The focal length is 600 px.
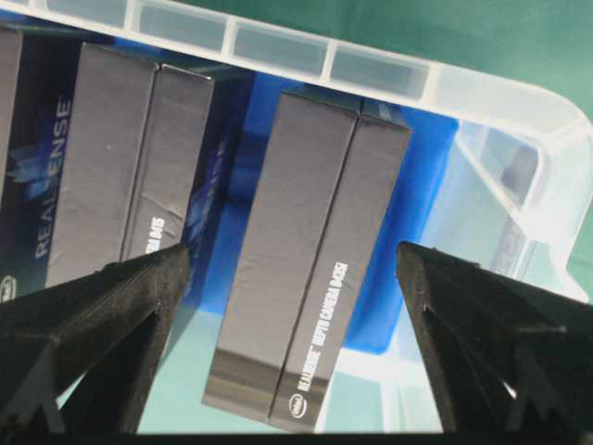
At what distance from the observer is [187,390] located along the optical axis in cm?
31.0

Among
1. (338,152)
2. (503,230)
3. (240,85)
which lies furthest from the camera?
(240,85)

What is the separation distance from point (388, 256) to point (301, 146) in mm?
109

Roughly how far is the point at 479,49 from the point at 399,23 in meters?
0.043

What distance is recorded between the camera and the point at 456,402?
0.122 meters

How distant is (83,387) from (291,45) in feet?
0.349

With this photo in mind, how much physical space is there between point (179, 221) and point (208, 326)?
0.362 ft

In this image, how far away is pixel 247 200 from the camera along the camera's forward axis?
0.335 meters

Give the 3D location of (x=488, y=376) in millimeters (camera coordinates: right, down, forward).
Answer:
(39, 29, 121)

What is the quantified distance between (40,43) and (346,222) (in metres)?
0.142

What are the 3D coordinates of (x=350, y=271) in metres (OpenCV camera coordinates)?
(0.024, 0.017, 0.250)

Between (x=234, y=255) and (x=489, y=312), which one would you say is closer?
(x=489, y=312)

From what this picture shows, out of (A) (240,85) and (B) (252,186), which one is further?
(B) (252,186)

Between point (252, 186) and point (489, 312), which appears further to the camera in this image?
point (252, 186)

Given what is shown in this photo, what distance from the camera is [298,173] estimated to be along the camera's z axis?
24.0cm

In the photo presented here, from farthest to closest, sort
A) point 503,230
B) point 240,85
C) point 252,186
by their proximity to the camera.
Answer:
point 252,186, point 240,85, point 503,230

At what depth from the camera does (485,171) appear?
22.9 centimetres

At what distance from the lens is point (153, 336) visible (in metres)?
0.138

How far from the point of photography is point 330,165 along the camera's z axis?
23.7cm

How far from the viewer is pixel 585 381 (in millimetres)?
80

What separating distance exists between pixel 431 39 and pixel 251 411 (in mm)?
205

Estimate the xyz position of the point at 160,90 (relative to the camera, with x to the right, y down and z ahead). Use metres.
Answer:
(-0.051, -0.054, 0.234)

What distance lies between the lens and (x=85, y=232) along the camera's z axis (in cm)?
25.7
